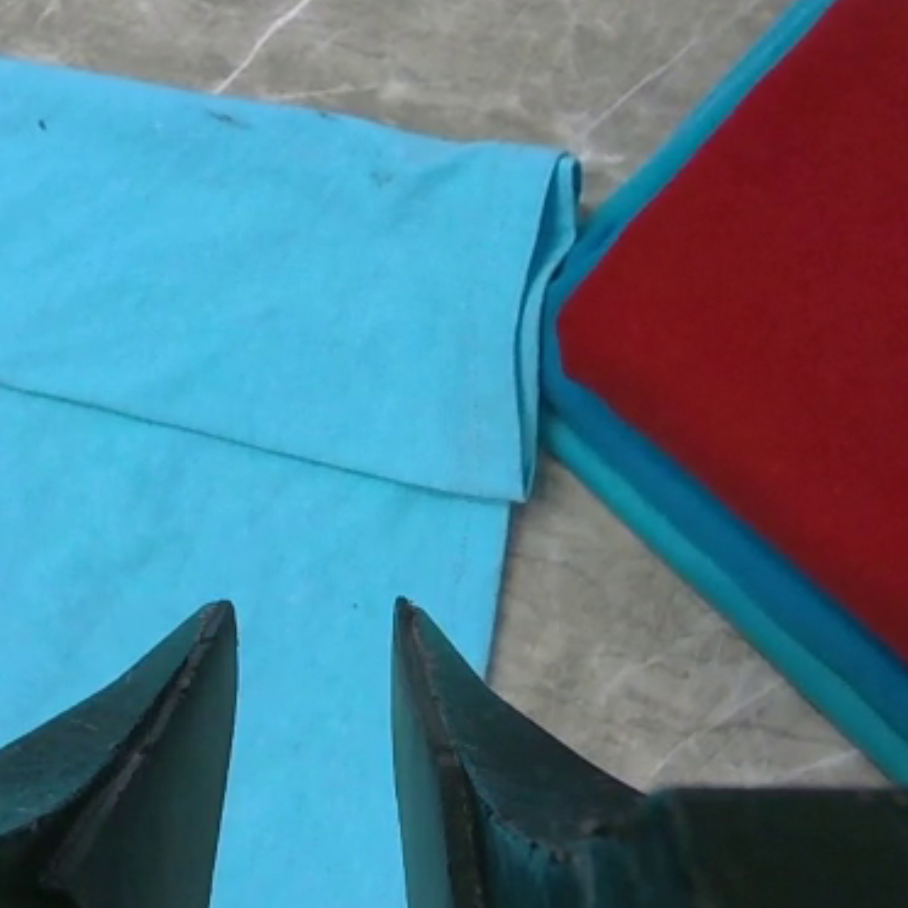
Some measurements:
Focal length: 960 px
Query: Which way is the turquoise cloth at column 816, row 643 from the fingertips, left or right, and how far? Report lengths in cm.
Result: Looks like 12.2 centimetres to the right.
